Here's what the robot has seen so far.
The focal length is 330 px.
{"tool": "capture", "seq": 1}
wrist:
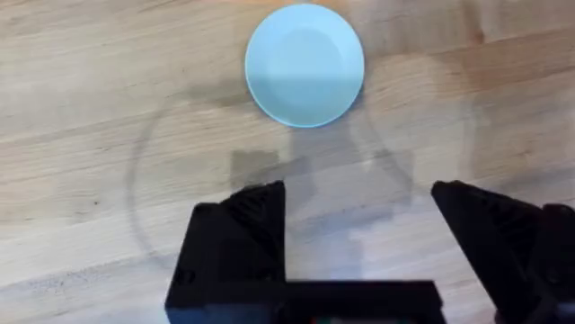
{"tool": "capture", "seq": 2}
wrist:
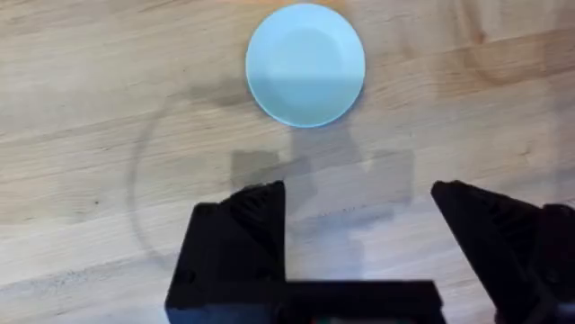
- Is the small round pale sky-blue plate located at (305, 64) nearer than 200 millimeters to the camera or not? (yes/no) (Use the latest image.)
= No
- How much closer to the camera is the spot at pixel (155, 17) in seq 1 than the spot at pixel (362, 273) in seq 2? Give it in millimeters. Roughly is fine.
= 48
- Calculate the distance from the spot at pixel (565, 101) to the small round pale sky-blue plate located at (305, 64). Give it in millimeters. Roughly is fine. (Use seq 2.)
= 276
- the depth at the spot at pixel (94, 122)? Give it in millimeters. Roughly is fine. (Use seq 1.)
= 316
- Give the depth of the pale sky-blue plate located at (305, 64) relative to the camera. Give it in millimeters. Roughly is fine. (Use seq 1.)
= 317
